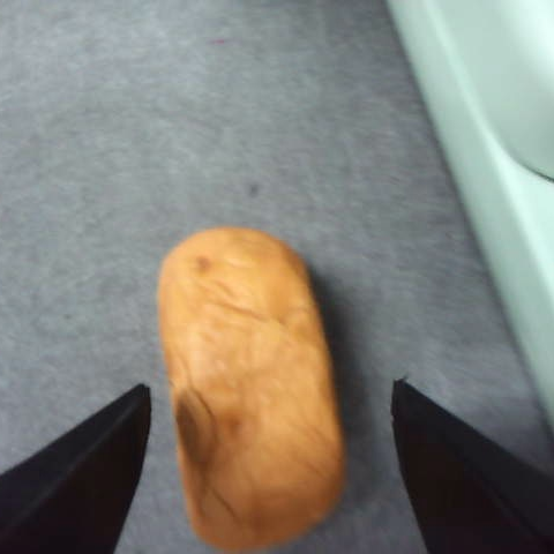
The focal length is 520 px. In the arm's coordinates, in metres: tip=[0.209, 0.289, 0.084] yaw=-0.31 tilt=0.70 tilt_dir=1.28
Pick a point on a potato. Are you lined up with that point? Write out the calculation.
Potato: at (262, 456)
Where the gripper would land if lowered vertically: (274, 403)
Gap right in the picture: about -0.002 m
Gap up in the picture: about -0.013 m
Picture right, in the arm's axes = (cos(yaw), sin(yaw)) = (cos(-0.31), sin(-0.31)) = (0.952, -0.305)
Picture up, in the arm's axes = (-sin(yaw), cos(yaw)) = (0.305, 0.952)
Move = gap right * picture right + gap up * picture up = -0.002 * (0.952, -0.305) + (-0.013) * (0.305, 0.952) = (-0.006, -0.012) m
Goal = tip + move = (0.209, 0.289) + (-0.006, -0.012) = (0.203, 0.277) m
Length of the move = sqrt((-0.006)^2 + (-0.012)^2) = 0.013 m
Lined up (within 0.02 m)? 0.013 < 0.02, so yes
